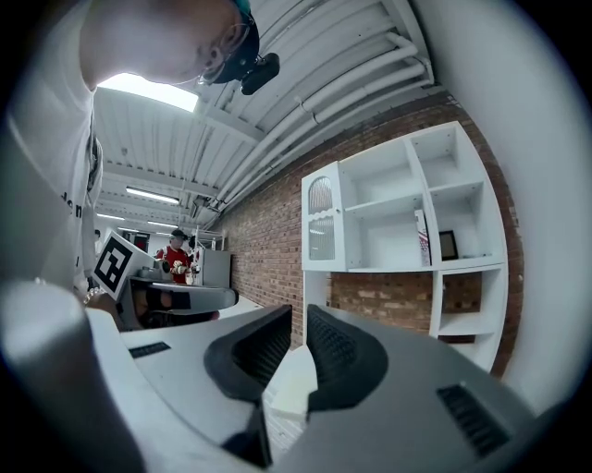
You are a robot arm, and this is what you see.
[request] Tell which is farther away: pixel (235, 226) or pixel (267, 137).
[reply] pixel (235, 226)
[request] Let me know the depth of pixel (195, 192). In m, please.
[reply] 2.48 metres
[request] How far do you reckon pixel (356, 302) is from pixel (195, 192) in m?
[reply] 3.34 metres
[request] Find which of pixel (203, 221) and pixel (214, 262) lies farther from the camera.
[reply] pixel (203, 221)
